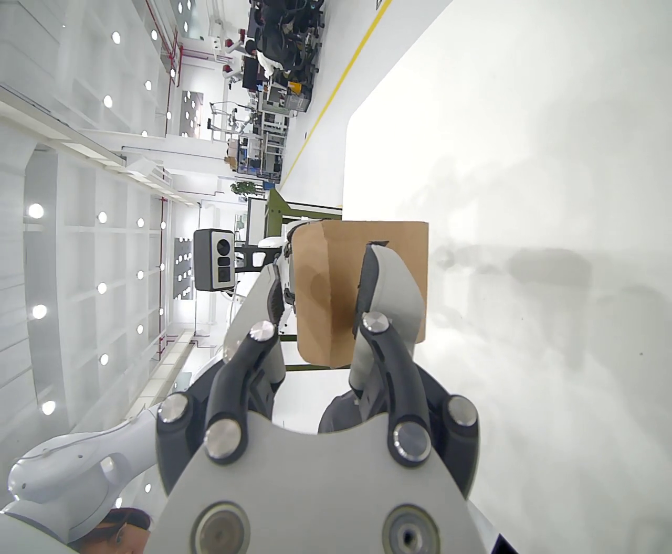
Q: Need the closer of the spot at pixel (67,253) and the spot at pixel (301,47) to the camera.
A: the spot at pixel (301,47)
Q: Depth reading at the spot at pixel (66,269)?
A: 3.22 m
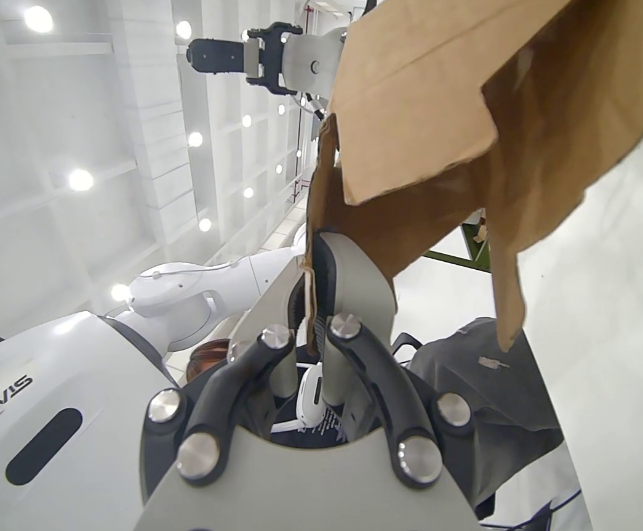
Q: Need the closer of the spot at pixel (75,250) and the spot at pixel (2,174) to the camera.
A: the spot at pixel (2,174)
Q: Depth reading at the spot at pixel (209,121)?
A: 4.04 m
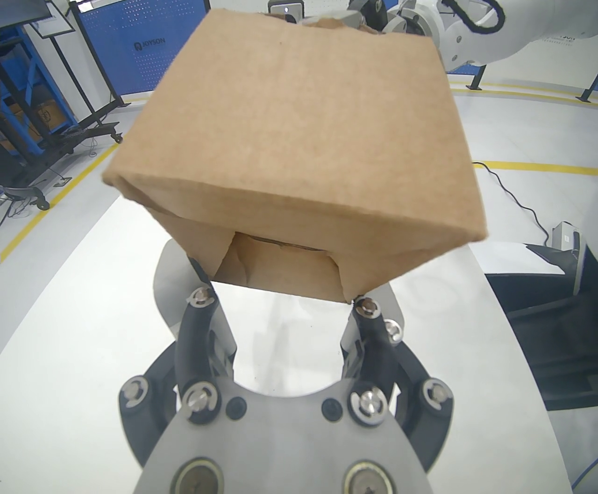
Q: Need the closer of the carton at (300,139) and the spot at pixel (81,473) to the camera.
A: the carton at (300,139)
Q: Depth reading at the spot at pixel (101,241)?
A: 0.35 m
